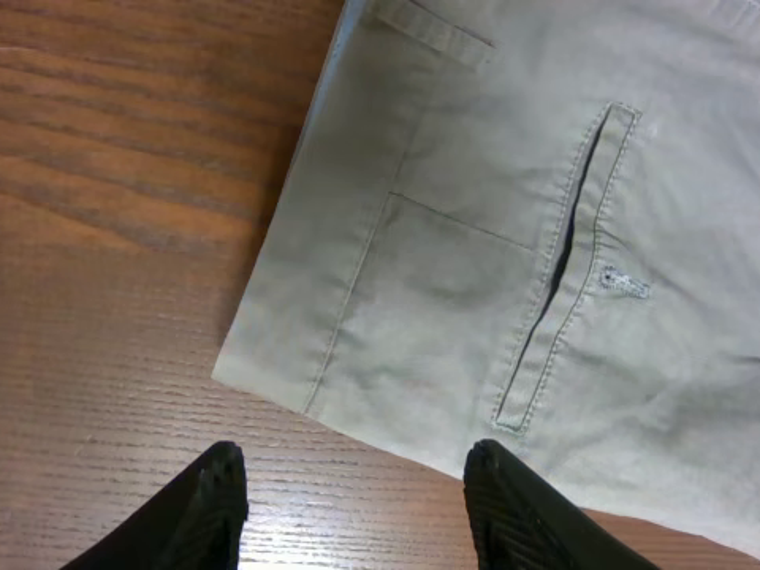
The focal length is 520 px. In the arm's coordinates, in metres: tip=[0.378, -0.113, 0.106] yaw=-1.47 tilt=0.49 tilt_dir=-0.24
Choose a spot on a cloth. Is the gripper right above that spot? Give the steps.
Cloth: pixel (554, 279)
Going straight down, the gripper lands at: (305, 371)
Gap right in the image ≈ 0.105 m
Gap up in the image ≈ 0.038 m
Image right, in the arm's axes = (cos(yaw), sin(yaw)) = (cos(-1.47), sin(-1.47)) = (0.101, -0.995)
Image up, in the arm's axes = (-sin(yaw), cos(yaw)) = (0.995, 0.101)
Move = gap right × image right + gap up × image up = 0.105 × (0.101, -0.995) + 0.038 × (0.995, 0.101) = (0.048, -0.101) m
Goal = tip + move = (0.378, -0.113) + (0.048, -0.101) = (0.426, -0.214) m
Length of the move = √(0.048² + (-0.101)²) = 0.112 m
Lined up (within 0.02 m)? 0.112 ≥ 0.02, so no
